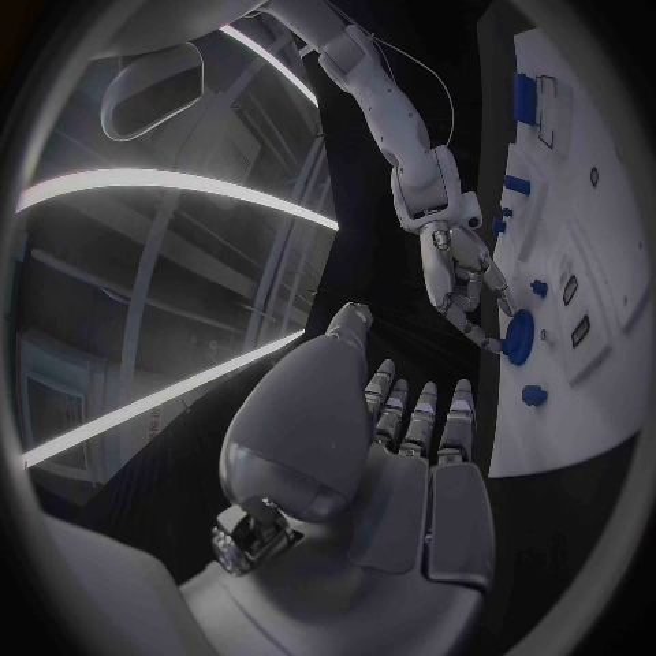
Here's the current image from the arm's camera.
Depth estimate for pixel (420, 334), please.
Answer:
1.0 meters
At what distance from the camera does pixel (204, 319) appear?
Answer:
1.9 meters
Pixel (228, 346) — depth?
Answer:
2.3 meters
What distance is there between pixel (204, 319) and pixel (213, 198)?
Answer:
1.1 meters
